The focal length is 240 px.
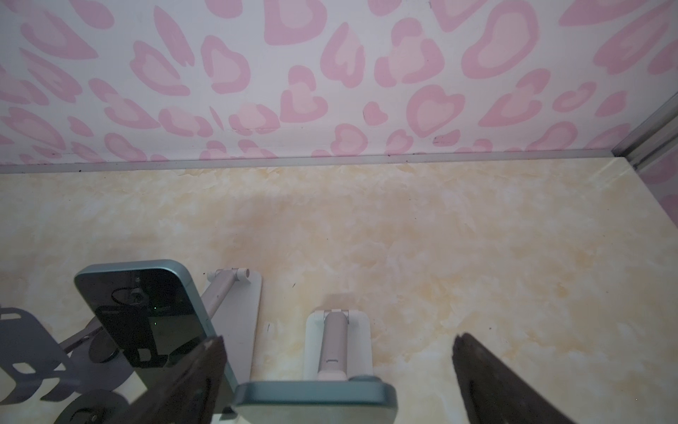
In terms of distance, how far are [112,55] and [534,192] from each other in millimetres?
546

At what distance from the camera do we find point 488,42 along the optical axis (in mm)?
252

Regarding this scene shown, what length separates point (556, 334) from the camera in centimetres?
23.1

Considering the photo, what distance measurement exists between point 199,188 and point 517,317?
428 mm

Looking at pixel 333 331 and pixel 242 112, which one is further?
pixel 242 112

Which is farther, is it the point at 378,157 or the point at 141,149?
the point at 141,149

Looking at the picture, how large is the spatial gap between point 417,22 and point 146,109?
369 mm

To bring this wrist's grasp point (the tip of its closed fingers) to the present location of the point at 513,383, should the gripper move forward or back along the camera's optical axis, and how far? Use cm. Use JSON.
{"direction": "back", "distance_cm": 2.7}

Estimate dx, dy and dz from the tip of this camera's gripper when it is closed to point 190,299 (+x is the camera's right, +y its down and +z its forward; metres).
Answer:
(-0.092, -0.001, 0.053)

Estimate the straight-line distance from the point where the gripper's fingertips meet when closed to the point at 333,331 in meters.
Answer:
0.123

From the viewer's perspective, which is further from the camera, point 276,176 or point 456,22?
point 276,176

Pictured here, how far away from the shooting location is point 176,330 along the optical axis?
0.526 ft

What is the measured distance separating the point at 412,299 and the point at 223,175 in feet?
1.026

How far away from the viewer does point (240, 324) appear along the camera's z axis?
0.815ft

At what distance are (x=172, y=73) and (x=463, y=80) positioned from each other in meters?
0.357

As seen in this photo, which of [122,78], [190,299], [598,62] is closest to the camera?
[190,299]

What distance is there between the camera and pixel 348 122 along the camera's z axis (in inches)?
13.46

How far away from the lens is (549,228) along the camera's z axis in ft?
0.934

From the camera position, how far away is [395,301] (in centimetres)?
25.8

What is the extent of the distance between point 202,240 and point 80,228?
0.191 meters

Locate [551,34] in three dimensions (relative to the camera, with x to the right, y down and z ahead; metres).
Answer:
(0.221, -0.172, 0.244)

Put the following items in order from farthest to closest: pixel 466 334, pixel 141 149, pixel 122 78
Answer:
pixel 141 149
pixel 122 78
pixel 466 334

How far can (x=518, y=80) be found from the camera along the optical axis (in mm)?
283

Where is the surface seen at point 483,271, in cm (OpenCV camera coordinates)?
(16.5, 6.0, 26.6)

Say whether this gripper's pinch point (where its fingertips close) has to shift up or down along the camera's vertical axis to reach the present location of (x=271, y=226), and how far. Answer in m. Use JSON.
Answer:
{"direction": "up", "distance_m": 0.035}

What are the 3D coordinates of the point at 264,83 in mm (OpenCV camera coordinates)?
(-91, -153, 302)

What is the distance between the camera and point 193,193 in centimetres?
35.4
